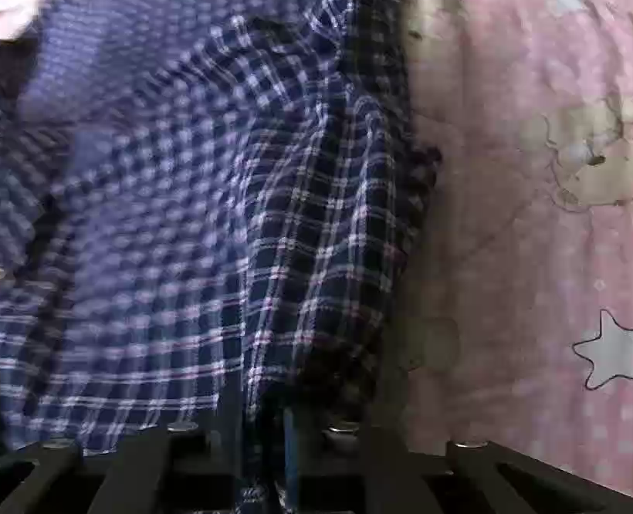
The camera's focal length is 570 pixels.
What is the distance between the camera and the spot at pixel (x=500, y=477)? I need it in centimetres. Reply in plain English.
In this image, the depth of the spot at pixel (x=500, y=477) is roughly 8.0 cm.
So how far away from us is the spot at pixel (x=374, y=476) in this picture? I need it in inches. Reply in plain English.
The distance between the lens and the spot at pixel (x=374, y=476) is 3.2 in.
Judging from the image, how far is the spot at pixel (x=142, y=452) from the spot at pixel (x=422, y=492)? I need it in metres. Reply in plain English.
distance from the spot at pixel (x=142, y=452) to the spot at pixel (x=422, y=492) is roughly 0.045 m
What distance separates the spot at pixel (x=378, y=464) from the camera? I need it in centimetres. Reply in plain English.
The spot at pixel (x=378, y=464) lies at roughly 8.6 cm from the camera.
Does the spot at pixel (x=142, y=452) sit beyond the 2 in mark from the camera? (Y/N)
Y
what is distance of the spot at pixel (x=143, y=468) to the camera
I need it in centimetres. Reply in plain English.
The spot at pixel (x=143, y=468) lies at roughly 8.1 cm from the camera.
